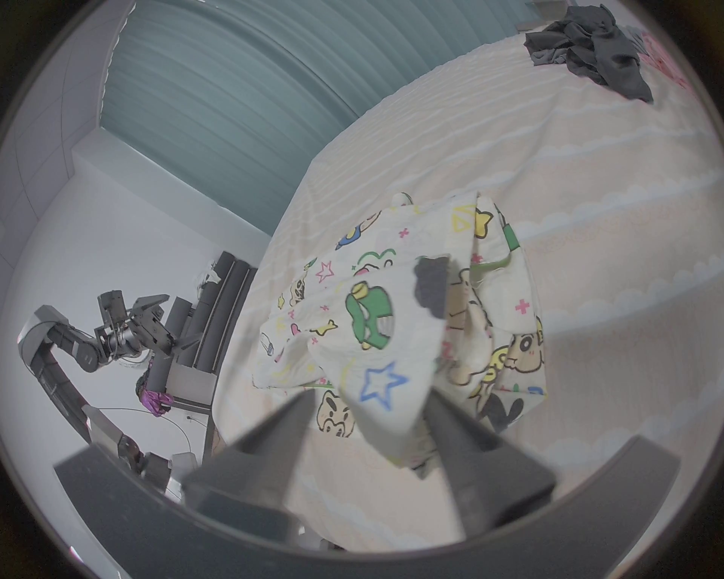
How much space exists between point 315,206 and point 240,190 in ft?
5.837

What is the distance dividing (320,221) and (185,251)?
2.023 m

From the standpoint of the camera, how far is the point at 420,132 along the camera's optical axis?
1.039ft

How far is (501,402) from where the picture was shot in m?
0.079

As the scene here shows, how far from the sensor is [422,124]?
0.327 m

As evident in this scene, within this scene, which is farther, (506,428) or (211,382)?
(211,382)

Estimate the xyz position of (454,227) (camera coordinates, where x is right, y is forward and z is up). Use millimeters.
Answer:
(57, 109, 38)

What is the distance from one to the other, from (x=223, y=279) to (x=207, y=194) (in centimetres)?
95.1

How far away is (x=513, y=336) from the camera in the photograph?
0.292 feet

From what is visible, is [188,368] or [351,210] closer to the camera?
[351,210]

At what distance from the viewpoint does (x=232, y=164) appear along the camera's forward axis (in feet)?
4.630

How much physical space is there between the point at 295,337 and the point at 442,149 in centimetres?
31.5

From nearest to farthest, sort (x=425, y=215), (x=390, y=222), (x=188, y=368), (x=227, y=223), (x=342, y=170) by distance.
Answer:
(x=425, y=215), (x=390, y=222), (x=342, y=170), (x=188, y=368), (x=227, y=223)

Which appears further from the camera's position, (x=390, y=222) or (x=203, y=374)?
(x=203, y=374)

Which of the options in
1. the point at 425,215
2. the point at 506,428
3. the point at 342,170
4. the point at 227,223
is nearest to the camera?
the point at 506,428

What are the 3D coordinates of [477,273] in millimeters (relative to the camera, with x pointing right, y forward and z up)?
(71, 108, 10)

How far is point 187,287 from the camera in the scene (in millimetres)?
1544

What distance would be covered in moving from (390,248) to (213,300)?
6.780ft

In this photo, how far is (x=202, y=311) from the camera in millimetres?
1506

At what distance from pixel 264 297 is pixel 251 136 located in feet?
5.381

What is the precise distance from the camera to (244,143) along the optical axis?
4.137ft

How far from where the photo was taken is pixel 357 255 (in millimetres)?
161

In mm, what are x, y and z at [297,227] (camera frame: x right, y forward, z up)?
(-180, 524, 178)
